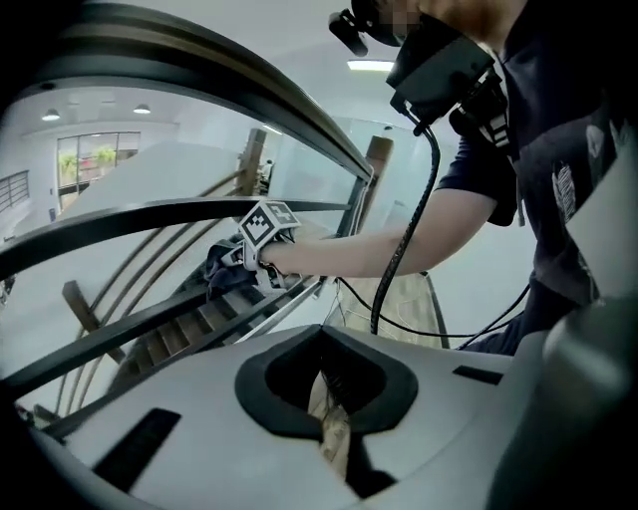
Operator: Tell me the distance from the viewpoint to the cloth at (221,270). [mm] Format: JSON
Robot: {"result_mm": 296}
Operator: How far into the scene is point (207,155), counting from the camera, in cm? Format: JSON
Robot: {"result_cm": 110.4}
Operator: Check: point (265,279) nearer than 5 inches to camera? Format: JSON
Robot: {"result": false}
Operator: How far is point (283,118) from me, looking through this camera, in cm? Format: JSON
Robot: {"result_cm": 19.9}
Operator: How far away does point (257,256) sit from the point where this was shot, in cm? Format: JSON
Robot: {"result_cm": 24.5}
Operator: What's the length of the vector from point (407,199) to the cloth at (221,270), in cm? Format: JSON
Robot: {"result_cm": 284.8}
